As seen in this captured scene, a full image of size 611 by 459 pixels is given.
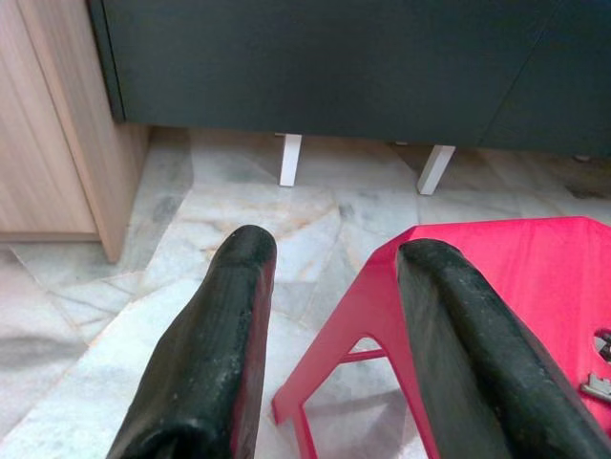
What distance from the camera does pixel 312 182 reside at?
1070 millimetres

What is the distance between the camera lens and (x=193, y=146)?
1.09 metres

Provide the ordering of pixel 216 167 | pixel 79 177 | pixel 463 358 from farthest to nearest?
pixel 216 167
pixel 79 177
pixel 463 358

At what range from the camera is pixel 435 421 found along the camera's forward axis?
0.252 feet

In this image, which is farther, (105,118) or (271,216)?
(271,216)

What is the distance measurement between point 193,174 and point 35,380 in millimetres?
565

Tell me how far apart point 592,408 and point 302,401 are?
1.157 ft

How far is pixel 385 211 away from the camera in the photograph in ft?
3.40

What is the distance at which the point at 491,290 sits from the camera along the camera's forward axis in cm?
7.3

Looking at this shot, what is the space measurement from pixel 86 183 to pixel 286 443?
52.8 cm

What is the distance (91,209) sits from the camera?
674 mm

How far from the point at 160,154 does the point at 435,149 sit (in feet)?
2.40

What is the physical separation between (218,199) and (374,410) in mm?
591

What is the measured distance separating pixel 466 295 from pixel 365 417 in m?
0.68

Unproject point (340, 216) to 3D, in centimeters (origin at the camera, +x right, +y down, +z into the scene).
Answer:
(9.0, -3.3, 99.2)

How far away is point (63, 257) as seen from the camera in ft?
2.55

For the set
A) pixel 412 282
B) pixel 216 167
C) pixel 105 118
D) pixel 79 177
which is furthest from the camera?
pixel 216 167

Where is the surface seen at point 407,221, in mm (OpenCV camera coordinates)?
(269, -21, 1021)

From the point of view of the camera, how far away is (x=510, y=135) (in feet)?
2.91

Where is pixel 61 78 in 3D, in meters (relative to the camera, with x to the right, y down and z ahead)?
(-0.326, -0.202, 0.519)

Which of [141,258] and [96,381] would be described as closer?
[96,381]

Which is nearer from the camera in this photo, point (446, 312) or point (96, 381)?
point (446, 312)

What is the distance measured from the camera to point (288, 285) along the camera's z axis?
0.82m
